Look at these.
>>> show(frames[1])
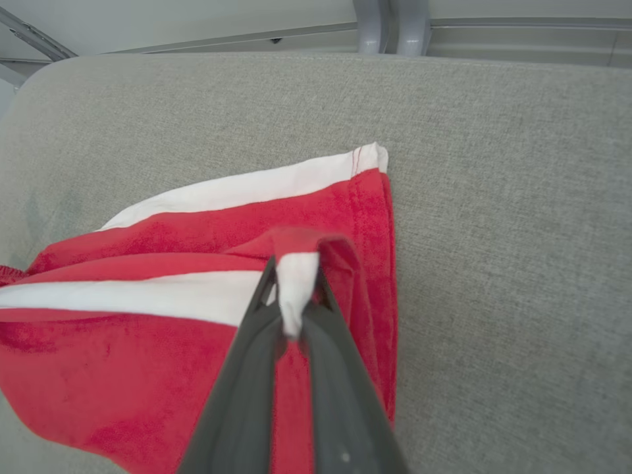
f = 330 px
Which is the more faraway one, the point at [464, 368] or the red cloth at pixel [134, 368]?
the red cloth at pixel [134, 368]
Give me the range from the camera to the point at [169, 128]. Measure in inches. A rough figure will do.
around 10 inches
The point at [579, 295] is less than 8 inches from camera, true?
yes
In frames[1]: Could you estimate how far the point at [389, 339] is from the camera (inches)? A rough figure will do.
around 6 inches
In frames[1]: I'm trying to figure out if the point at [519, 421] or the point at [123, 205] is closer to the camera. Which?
the point at [519, 421]
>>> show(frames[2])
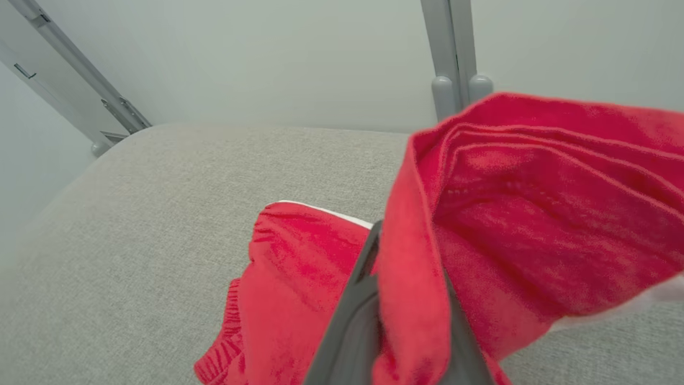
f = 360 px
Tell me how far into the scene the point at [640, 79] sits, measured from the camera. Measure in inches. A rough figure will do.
around 18 inches
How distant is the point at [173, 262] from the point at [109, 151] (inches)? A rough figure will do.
around 14 inches
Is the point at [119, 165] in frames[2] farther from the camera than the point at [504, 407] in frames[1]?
yes
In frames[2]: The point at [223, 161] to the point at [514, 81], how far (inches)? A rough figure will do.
around 18 inches
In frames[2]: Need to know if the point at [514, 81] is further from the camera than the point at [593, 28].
yes
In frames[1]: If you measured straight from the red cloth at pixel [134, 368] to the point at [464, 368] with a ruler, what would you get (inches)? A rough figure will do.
around 7 inches
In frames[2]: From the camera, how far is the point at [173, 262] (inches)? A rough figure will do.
around 13 inches
